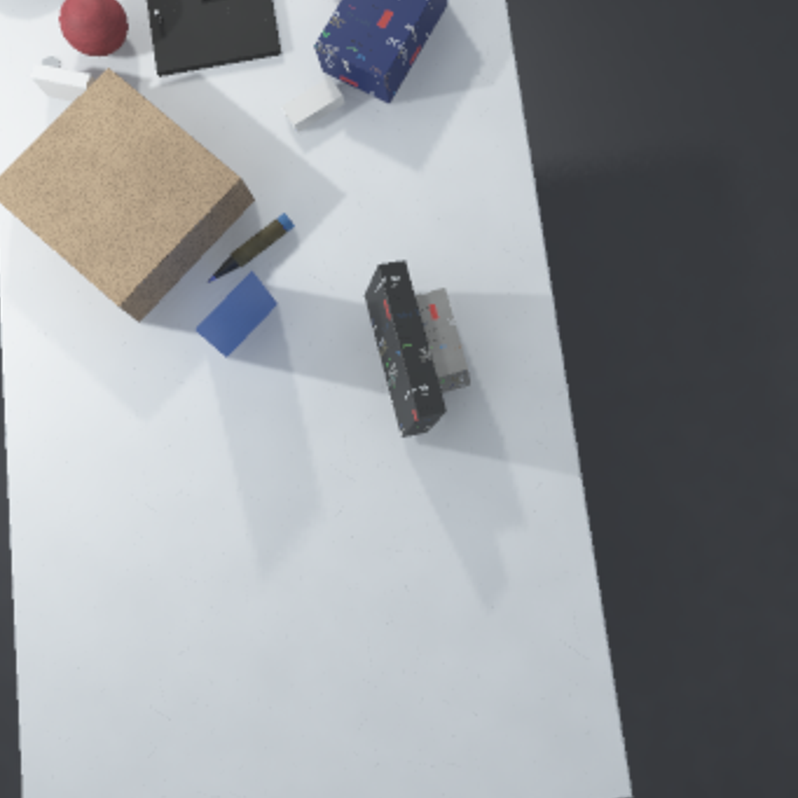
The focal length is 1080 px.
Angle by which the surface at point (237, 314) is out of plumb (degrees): 0 degrees
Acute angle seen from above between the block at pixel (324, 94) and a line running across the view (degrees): 33 degrees
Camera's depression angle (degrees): 78 degrees
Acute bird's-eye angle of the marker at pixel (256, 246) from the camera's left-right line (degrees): 39 degrees
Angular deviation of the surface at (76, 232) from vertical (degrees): 90 degrees
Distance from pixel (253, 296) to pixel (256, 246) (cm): 8.1 cm
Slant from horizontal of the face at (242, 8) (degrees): 1 degree
